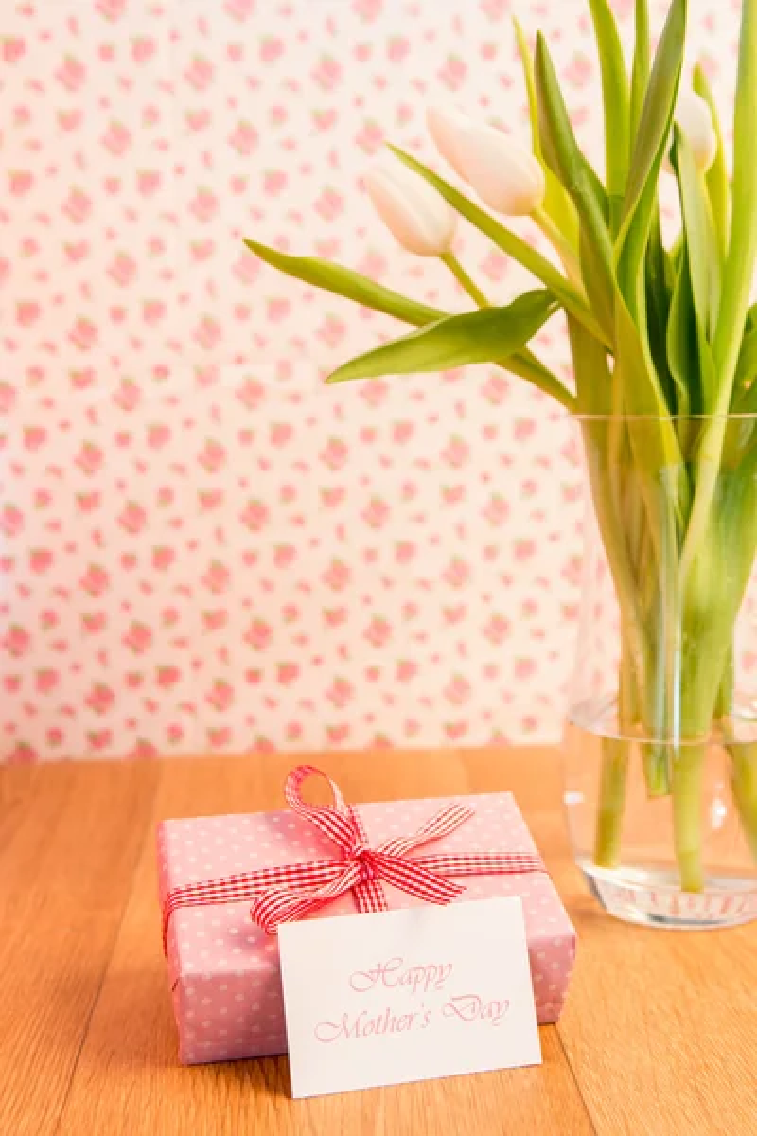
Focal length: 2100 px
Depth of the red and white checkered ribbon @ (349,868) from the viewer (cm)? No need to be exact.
79 cm.

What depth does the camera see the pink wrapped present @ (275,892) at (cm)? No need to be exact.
77 cm.

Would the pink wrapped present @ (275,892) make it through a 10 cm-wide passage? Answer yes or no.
No.

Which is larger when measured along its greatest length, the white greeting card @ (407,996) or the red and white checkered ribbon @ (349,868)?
The red and white checkered ribbon.

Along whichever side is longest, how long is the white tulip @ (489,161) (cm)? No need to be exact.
5 cm.

